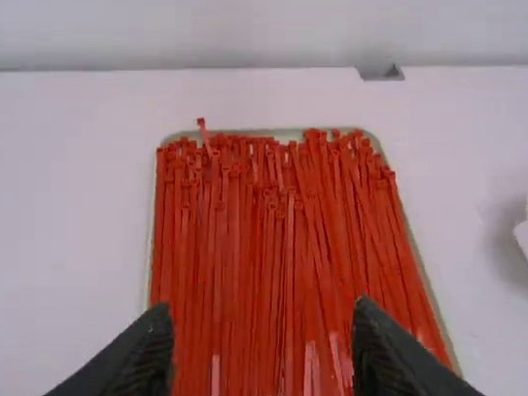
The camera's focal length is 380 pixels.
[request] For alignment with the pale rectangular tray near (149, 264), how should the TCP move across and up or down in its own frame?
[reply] To line the gripper up with the pale rectangular tray near (149, 264) in its own frame, it should move 0.105 m left and 0.153 m down.
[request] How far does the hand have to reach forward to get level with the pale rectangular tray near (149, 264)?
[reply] The pale rectangular tray near (149, 264) is 0.214 m ahead.
